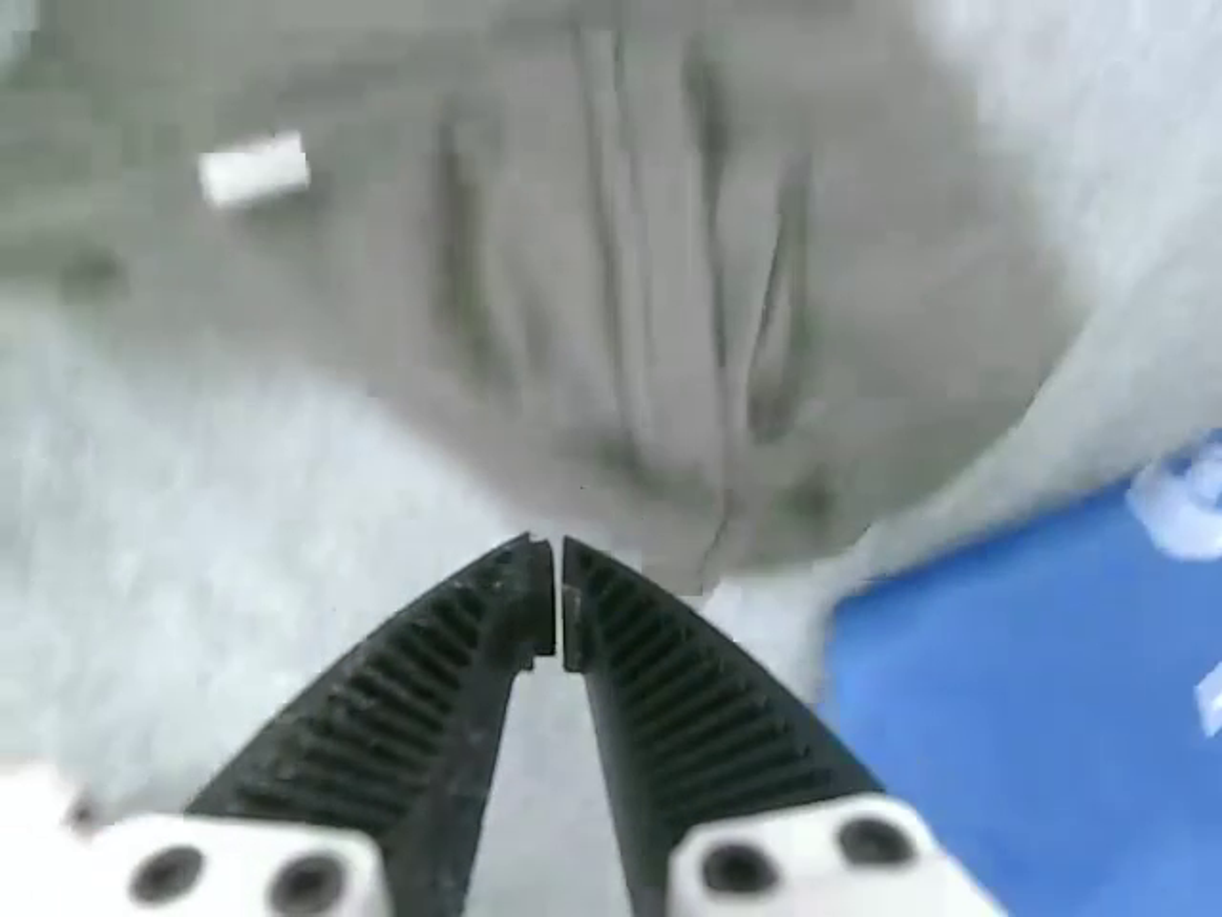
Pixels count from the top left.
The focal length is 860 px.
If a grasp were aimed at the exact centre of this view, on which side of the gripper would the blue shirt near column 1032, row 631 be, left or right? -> right
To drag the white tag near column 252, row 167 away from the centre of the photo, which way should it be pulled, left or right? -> left
